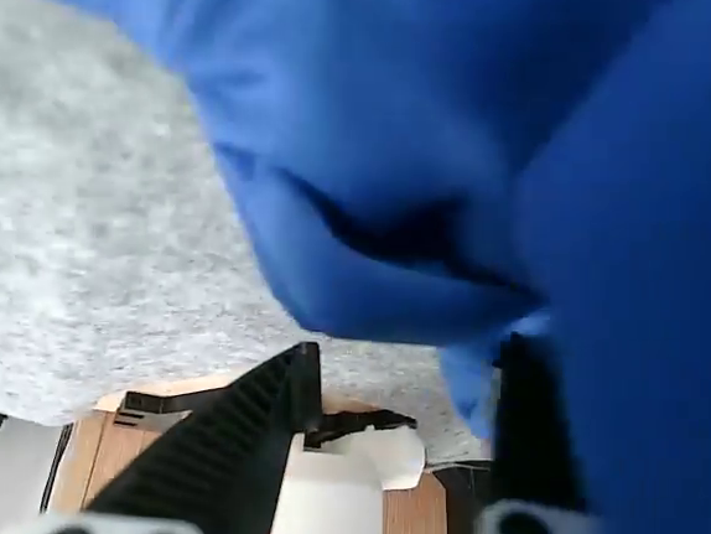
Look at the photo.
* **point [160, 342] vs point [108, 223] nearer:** Point [108, 223]
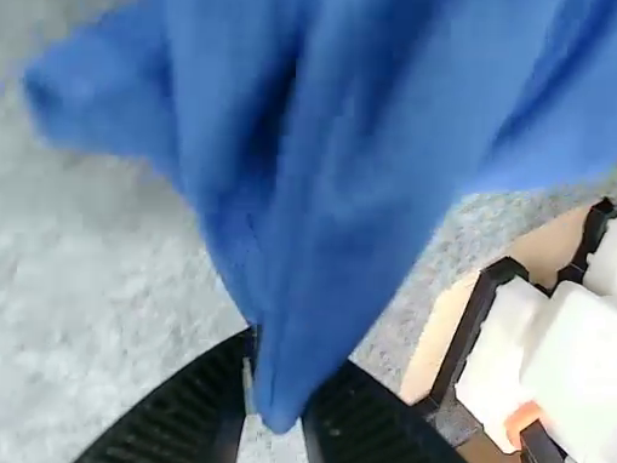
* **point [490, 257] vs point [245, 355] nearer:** Point [245, 355]
